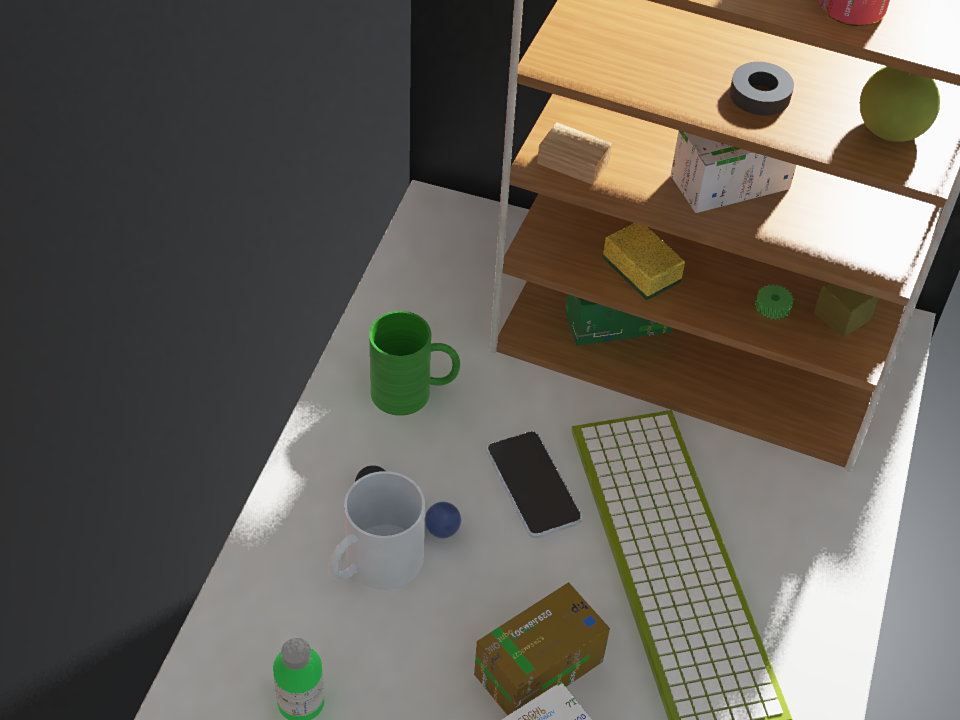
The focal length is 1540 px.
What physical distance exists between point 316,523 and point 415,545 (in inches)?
6.03

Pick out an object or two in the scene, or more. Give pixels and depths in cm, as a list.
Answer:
- gear (774, 301): 182.7 cm
- box (541, 649): 163.0 cm

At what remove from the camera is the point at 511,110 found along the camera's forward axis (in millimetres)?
1675

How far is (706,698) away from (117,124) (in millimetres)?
2207

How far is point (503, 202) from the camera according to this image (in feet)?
5.85

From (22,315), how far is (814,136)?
1.91 metres

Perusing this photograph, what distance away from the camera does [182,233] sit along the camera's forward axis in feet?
10.46

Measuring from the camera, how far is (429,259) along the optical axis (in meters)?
2.09

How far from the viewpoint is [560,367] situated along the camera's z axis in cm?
196.5

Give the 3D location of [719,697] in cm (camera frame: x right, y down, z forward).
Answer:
(26.0, 36.6, 166.7)

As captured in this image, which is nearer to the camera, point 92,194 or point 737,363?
point 737,363

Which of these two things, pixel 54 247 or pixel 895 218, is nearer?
pixel 895 218

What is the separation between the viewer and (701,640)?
5.615 ft

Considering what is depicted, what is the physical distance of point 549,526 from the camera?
1.81 metres

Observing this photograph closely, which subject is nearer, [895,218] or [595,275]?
[895,218]

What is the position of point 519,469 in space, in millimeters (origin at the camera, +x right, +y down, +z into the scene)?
(48, 133, 1863)

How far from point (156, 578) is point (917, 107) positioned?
162.5 centimetres

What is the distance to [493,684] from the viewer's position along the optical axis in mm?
1653
